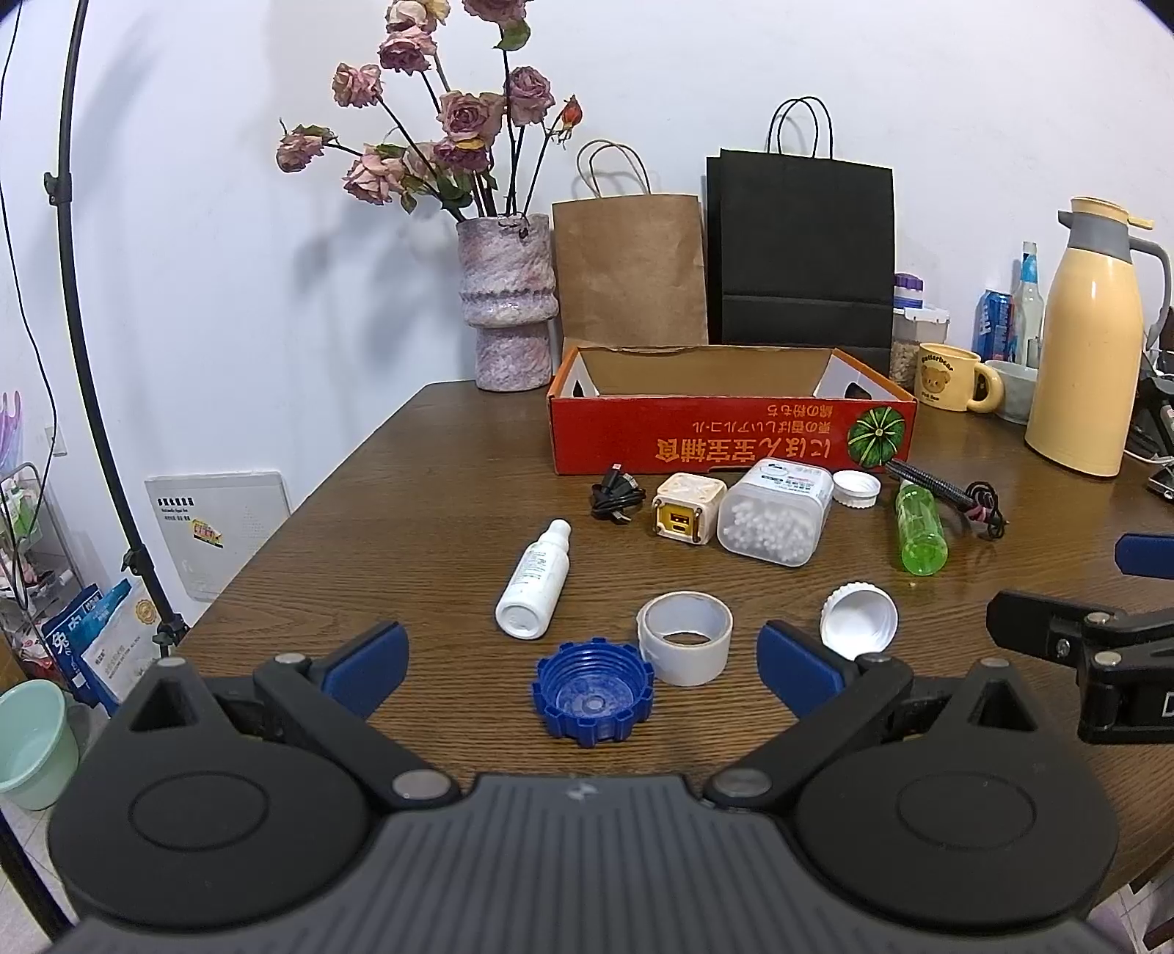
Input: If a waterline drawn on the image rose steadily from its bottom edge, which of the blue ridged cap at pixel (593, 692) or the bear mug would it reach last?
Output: the bear mug
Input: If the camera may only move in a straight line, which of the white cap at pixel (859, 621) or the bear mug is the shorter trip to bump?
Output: the white cap
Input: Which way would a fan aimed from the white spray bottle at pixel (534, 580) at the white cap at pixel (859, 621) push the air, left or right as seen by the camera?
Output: right
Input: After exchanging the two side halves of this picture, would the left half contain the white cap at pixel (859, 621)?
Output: yes
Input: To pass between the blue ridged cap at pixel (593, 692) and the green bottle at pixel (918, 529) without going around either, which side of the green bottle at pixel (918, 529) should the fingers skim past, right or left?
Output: left
